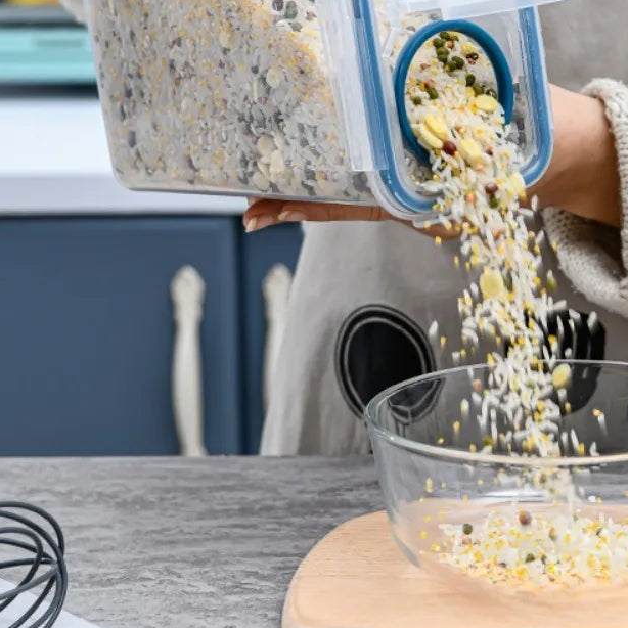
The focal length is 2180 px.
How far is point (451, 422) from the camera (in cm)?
107.5
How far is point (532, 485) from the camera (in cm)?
98.8
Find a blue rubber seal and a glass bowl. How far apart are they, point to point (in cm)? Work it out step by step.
Blue rubber seal: at (421, 41), depth ~ 95.6 cm
Glass bowl: at (565, 499), depth ~ 99.9 cm
Offset across the image ~ 21.7 cm
Depth offset = 99.9 - 95.6 = 4.3 cm
Total distance = sqrt(offset across the image**2 + depth offset**2) = sqrt(21.7**2 + 4.3**2) = 22.1 cm
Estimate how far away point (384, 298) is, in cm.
130.6
